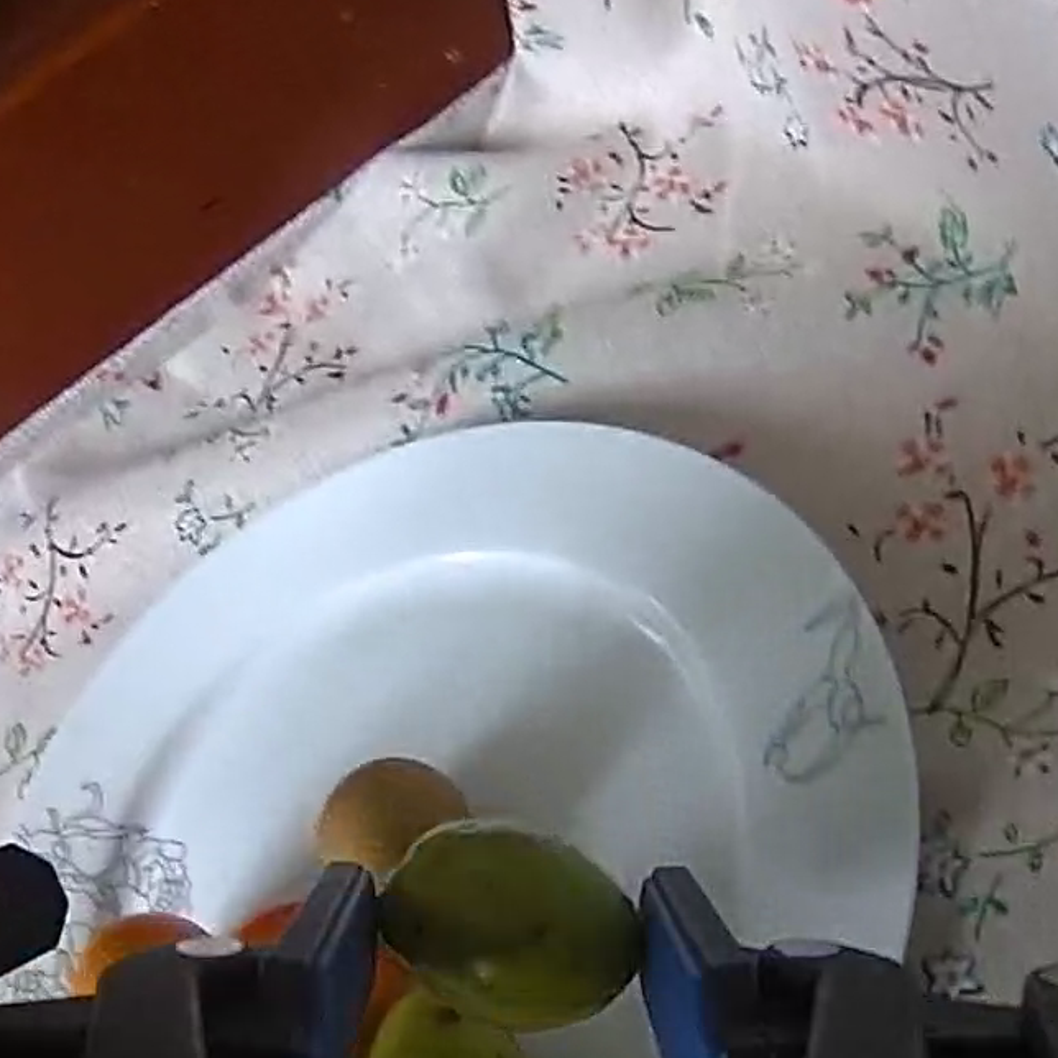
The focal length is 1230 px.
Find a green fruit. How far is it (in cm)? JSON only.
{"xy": [503, 922], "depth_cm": 13.6}
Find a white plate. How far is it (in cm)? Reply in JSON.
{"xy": [595, 625], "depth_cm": 24.3}
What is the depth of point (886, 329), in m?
0.254
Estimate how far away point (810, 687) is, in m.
0.205
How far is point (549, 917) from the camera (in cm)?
13.7
